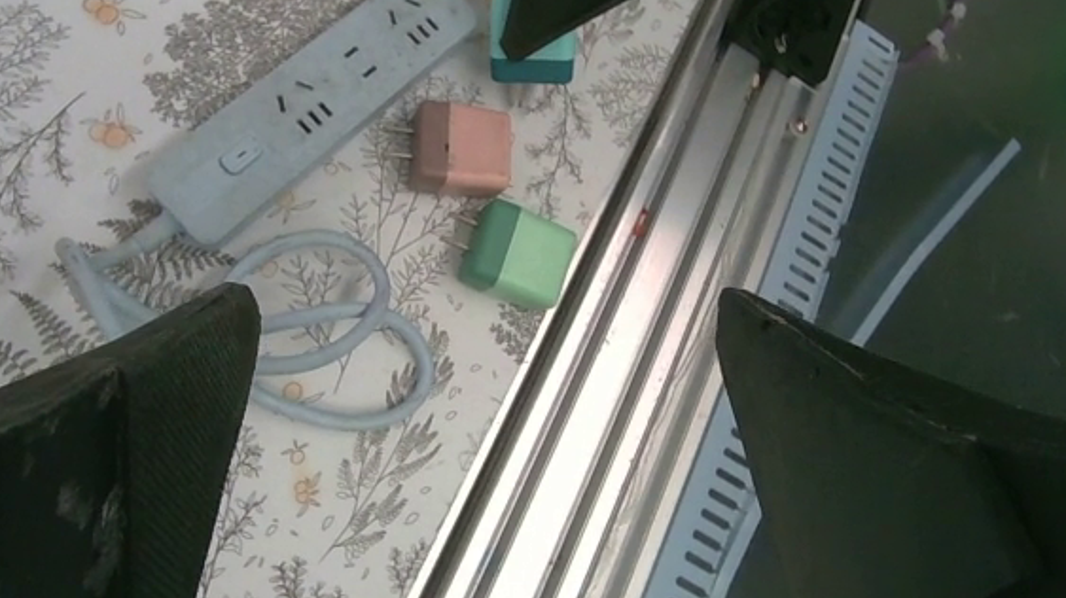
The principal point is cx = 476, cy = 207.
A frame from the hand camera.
Taking the camera as the origin, where is the green plug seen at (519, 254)? Express it as x, y, z in cm along x right, y down, z forward.
(2.0, 2.2, 34.7)
Could you estimate the x, y, z coordinates of the grey-blue power strip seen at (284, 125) relative to the camera? I'd like them in cm, and the axes are x right, y down, z forward.
(-8.6, -3.6, 33.0)
